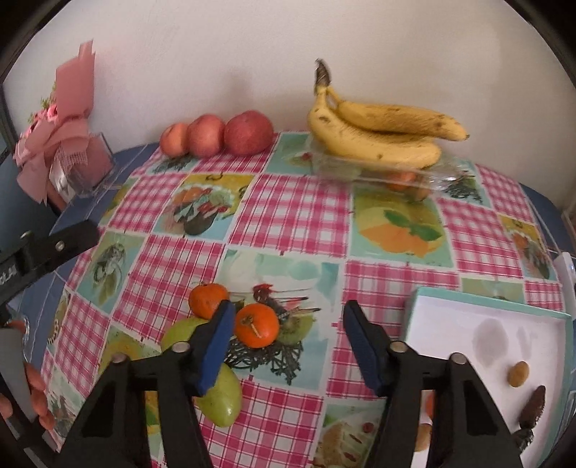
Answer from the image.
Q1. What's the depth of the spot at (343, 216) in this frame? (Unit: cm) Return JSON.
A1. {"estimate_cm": 23.3}

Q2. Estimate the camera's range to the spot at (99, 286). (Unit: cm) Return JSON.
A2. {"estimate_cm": 22.1}

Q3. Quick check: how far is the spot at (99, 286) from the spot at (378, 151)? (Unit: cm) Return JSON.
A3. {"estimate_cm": 38.8}

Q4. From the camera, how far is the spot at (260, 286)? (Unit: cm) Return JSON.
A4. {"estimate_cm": 20.3}

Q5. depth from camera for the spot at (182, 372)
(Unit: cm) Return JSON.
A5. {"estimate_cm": 6.2}

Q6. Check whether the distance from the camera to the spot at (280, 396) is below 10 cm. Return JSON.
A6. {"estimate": false}

